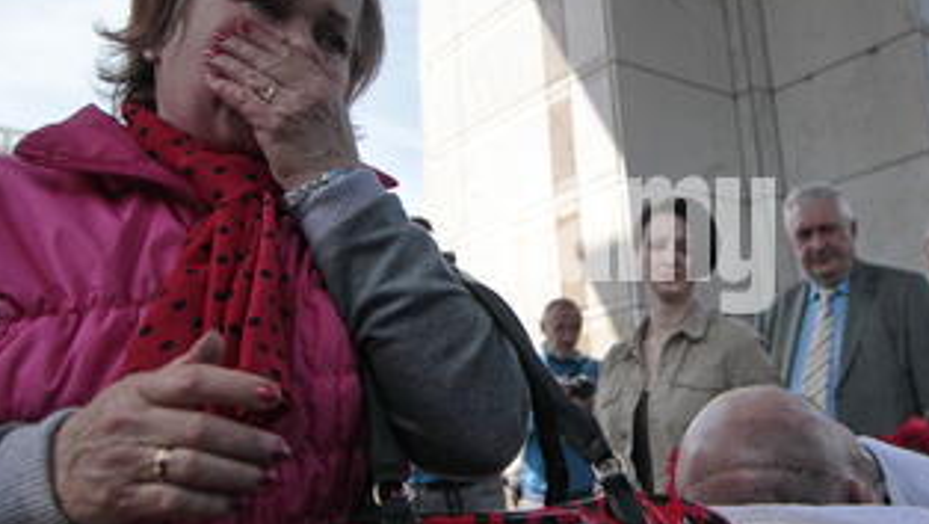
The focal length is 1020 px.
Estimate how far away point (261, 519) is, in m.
0.80
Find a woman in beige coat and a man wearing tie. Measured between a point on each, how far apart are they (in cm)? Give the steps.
Woman in beige coat: pixel (673, 353), depth ≈ 233.6 cm
Man wearing tie: pixel (856, 327), depth ≈ 241.6 cm
Offset in the image plane ≈ 44.2 cm
Depth offset = 241.6 - 233.6 = 8.0 cm
Total distance = √(offset in the image plane² + depth offset²) = √(44.2² + 8.0²) = 44.9 cm
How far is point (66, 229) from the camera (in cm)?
82.9
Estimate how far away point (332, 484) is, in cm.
83.2
